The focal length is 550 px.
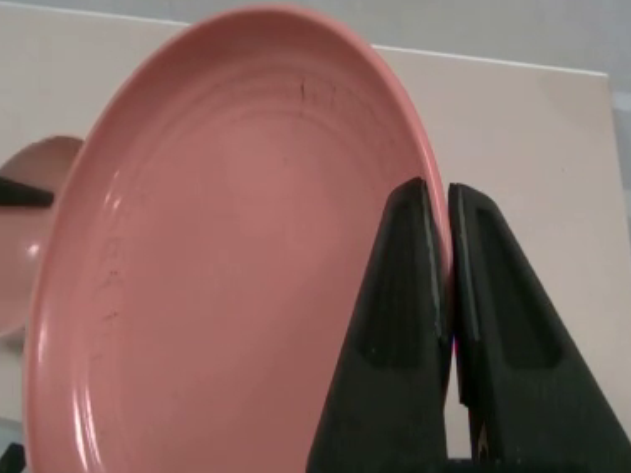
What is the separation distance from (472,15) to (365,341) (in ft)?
2.270

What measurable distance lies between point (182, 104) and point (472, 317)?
0.137m

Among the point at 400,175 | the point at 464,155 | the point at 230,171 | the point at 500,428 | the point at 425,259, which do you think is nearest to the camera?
the point at 500,428

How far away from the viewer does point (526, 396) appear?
73mm

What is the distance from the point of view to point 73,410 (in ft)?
0.647

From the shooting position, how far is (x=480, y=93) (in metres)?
0.676

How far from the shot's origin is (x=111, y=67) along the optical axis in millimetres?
752

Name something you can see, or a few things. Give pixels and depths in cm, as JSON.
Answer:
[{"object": "table", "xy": [537, 166], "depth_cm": 56.4}, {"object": "plate", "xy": [215, 284], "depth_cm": 17.9}, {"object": "bowl", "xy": [0, 265], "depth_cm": 43.0}]

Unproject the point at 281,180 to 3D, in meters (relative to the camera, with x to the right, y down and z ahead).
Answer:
(-0.010, -0.017, 0.166)

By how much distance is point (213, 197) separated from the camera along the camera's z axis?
184 millimetres

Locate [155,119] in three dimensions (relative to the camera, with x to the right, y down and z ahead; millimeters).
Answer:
(-54, -40, 197)

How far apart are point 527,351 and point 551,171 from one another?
531 millimetres

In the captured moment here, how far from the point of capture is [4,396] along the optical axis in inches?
15.50

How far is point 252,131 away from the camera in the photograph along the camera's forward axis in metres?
0.175

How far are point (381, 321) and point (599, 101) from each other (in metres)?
0.669

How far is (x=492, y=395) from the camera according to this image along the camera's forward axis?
74 millimetres

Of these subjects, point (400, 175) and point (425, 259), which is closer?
point (425, 259)

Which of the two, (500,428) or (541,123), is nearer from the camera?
(500,428)
